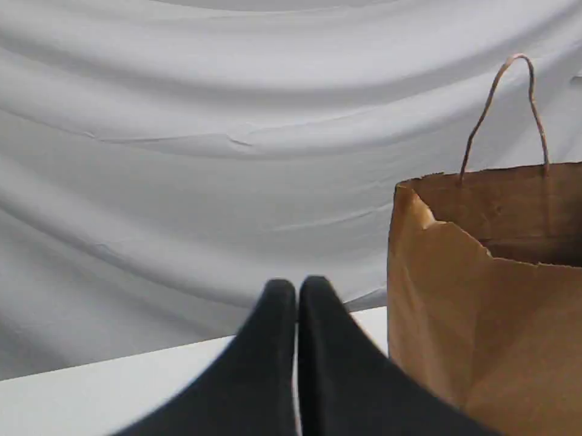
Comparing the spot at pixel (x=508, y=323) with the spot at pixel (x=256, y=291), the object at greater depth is the spot at pixel (x=256, y=291).
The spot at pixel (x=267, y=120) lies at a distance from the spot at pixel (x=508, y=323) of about 0.897 metres.
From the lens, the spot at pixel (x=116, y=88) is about 1.047 metres away.
